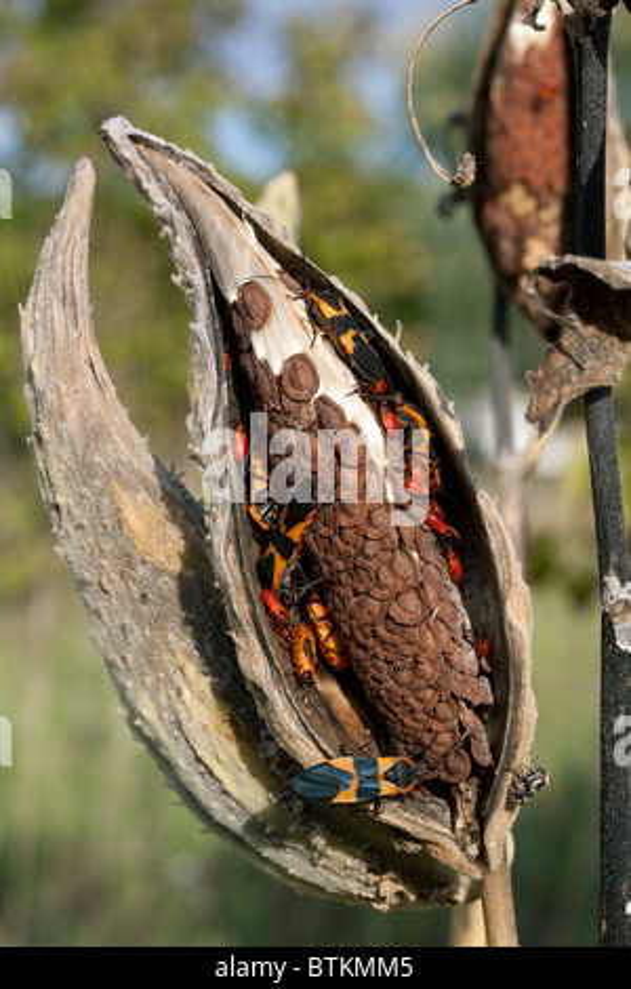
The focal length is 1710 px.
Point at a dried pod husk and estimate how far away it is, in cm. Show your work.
Location: (213, 586)
Opposite edges: (80, 169), (402, 901)
Size in pixels = sqrt((402 - 80)^2 + (901 - 169)^2) = 800 px
Actual size: about 9.8 cm
Depth = focal length * actual size / size in pixels = 1710 * 9.8 / 800 = 20.9 cm
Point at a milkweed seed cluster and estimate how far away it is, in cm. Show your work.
Location: (364, 558)
Opposite edges: (289, 285), (428, 785)
Size in pixels = sqrt((428 - 289)^2 + (785 - 285)^2) = 519 px
Actual size: about 6.0 cm
Depth = focal length * actual size / size in pixels = 1710 * 6.0 / 519 = 19.8 cm
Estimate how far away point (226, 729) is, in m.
0.210
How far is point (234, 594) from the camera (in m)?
0.192
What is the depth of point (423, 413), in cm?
19.7
